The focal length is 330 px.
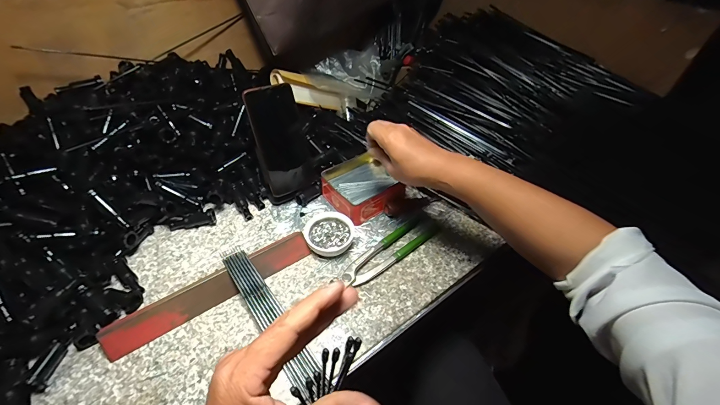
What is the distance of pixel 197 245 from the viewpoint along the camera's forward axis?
49.2 centimetres

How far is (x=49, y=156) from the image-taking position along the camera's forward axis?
1.562 ft

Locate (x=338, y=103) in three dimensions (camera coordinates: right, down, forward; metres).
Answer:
(-0.046, -0.215, 0.711)

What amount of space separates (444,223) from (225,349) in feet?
1.19

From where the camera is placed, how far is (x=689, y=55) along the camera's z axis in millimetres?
498

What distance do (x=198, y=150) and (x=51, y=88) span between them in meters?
0.26

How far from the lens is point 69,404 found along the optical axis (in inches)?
13.45

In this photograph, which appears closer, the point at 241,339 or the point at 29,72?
the point at 241,339

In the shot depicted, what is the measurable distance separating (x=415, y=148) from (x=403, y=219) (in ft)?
0.52

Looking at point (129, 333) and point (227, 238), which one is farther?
point (227, 238)

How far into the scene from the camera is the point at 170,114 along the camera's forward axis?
0.53m

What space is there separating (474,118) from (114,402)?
0.64 meters

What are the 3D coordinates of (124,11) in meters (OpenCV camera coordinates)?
(-0.388, -0.315, 0.538)

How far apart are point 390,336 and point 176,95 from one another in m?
0.52

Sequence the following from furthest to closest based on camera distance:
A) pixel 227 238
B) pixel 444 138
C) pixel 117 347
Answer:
1. pixel 444 138
2. pixel 227 238
3. pixel 117 347

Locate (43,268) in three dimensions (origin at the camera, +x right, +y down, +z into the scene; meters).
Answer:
(-0.401, 0.083, 0.413)

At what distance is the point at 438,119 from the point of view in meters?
0.61

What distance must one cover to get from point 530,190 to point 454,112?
11.07 inches

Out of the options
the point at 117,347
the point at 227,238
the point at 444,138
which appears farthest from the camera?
the point at 444,138

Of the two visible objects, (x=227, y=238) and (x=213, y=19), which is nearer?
(x=227, y=238)

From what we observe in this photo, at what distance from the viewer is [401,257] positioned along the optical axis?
1.580 feet

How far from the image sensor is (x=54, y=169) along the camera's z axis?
1.524 feet

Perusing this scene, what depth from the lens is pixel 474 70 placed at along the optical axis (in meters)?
0.59
